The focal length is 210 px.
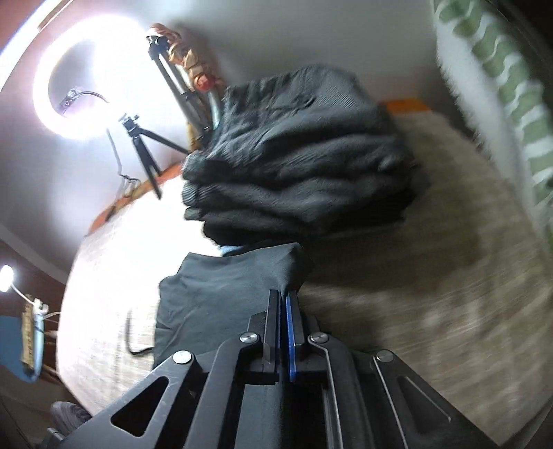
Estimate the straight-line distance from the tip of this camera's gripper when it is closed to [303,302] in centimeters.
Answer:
9.7

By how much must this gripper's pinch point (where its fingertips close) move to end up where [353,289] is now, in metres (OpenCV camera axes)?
(0.077, 0.015, 0.075)

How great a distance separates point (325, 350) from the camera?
70 mm

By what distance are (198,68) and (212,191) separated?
0.272 metres

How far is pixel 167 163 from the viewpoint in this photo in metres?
0.481

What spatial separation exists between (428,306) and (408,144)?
0.256 m

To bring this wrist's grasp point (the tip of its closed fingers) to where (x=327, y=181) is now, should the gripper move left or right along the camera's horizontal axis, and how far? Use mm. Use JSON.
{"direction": "right", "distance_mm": 40}

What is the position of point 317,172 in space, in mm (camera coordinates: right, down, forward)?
(33, -54, 168)

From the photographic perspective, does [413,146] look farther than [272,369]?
Yes

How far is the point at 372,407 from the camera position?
0.045 metres

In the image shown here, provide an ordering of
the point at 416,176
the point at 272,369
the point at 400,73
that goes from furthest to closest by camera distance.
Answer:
1. the point at 400,73
2. the point at 416,176
3. the point at 272,369

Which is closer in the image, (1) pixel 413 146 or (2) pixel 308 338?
(2) pixel 308 338

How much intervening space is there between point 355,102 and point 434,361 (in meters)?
0.266

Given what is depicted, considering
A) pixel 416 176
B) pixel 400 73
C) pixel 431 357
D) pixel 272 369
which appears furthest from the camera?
pixel 400 73

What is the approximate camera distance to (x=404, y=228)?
215mm

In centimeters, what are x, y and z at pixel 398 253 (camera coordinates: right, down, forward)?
(13.2, 1.6, 20.4)

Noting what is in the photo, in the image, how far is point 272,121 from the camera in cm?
23.6

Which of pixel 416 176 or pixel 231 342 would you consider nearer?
pixel 231 342

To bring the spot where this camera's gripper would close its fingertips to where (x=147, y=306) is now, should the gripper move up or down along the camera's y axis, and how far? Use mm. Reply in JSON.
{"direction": "down", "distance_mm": 75}

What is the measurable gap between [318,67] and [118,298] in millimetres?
532

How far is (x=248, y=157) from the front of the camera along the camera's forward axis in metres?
0.189

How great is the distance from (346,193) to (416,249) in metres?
0.115

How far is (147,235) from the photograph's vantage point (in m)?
0.366

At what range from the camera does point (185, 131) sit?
419mm

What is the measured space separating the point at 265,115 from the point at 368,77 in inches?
11.77

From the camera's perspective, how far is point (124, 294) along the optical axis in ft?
1.063

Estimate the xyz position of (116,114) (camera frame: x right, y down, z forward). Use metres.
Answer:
(-0.344, -0.268, 0.305)
